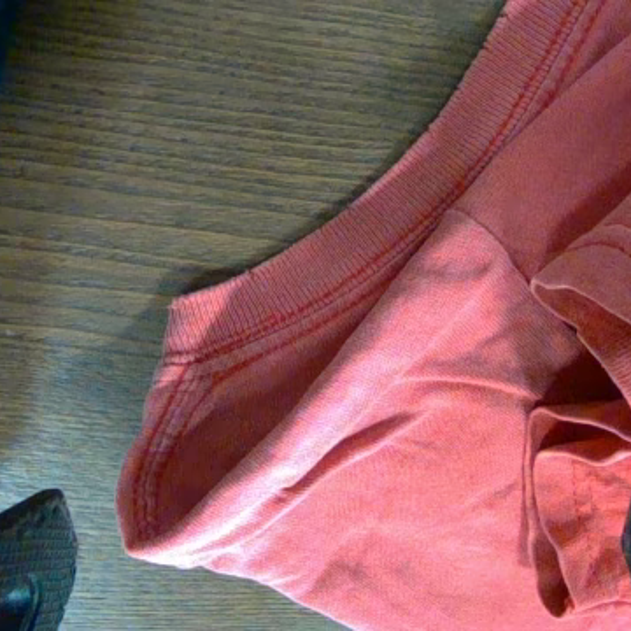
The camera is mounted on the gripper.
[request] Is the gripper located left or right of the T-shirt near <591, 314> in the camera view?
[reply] left
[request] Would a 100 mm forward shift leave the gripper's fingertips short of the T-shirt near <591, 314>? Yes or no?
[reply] no
